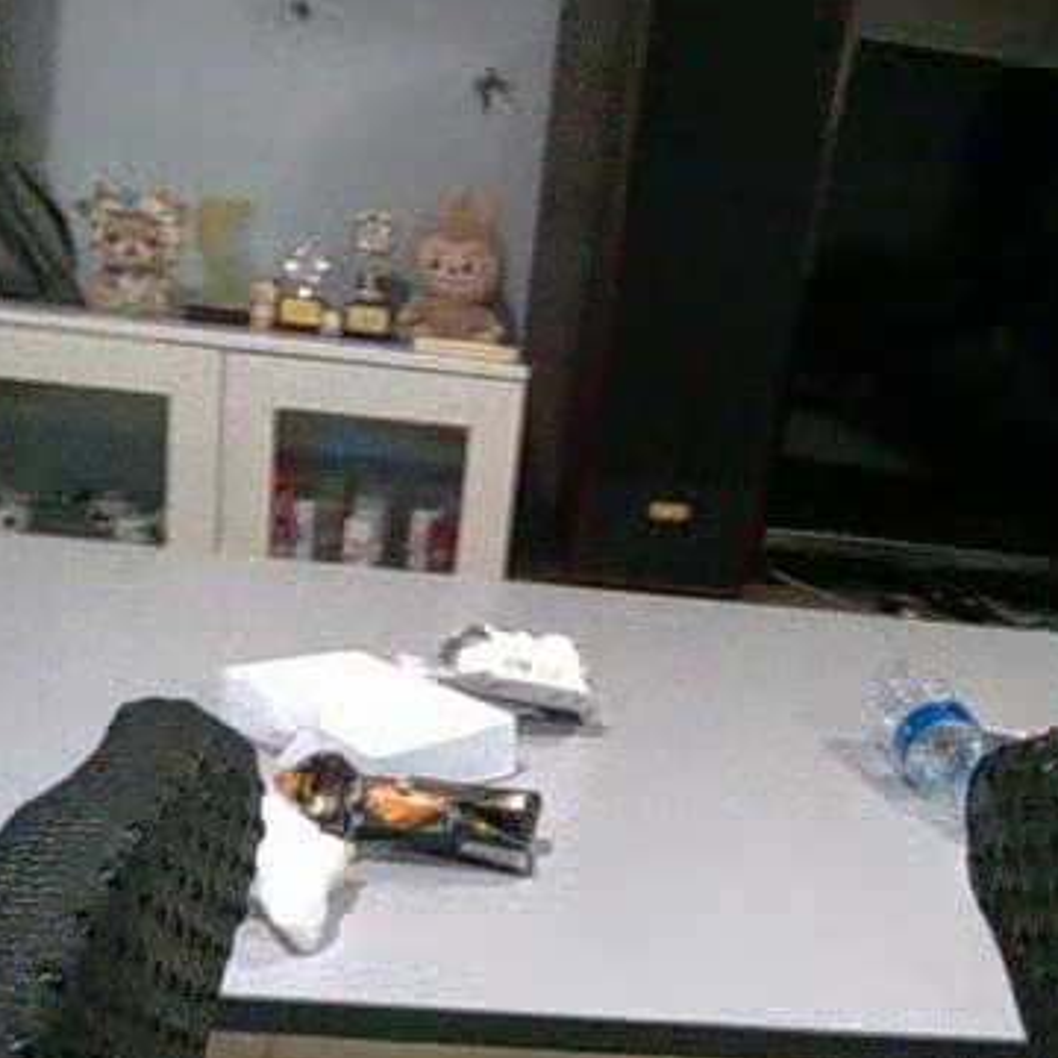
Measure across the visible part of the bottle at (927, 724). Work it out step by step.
Actual size ≈ 5.3 cm
Edge pixels: (892, 760), (954, 698)
Apparent size = √((954 - 892)² + (760 - 698)²) = 88 px
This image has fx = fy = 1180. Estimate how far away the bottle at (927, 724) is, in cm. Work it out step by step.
Depth = focal length · actual size / apparent size = 1180 · 5.3 / 88 = 71.1 cm
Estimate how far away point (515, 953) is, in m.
0.481
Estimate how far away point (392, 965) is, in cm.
46.2
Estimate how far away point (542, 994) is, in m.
0.456
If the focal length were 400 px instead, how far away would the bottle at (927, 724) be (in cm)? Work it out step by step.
Depth = focal length · actual size / apparent size = 400 · 5.3 / 88 = 24.1 cm
